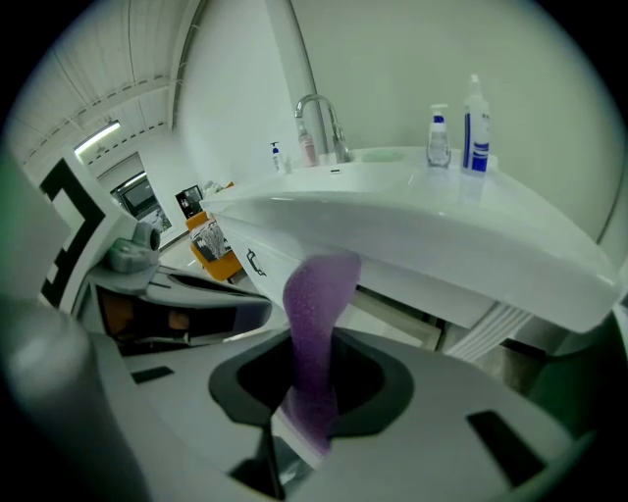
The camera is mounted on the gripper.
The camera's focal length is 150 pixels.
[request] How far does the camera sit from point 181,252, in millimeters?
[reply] 2462 mm
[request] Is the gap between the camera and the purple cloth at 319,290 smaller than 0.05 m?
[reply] Nope
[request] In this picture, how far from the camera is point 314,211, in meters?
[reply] 0.133 m
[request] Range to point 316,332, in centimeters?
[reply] 8.5 cm
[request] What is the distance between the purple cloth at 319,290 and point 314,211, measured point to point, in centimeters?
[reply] 7.3 cm
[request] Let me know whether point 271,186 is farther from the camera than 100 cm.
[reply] Nope
